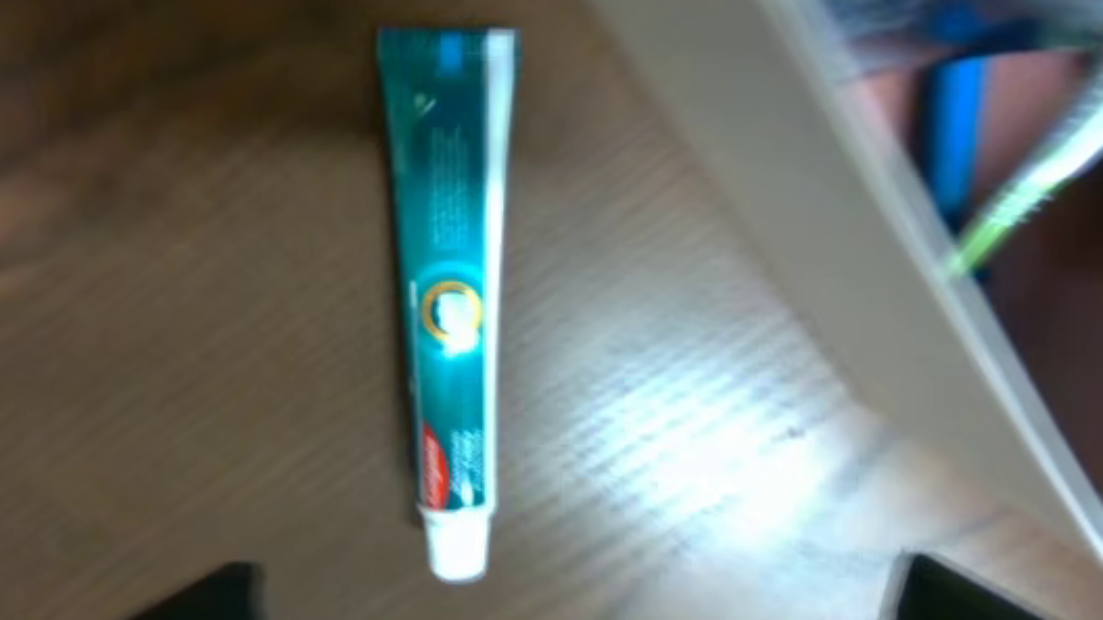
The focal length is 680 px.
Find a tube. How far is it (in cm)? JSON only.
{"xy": [448, 67], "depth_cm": 16.3}
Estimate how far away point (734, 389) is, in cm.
21.1
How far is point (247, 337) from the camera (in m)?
0.182
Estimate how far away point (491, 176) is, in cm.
16.8
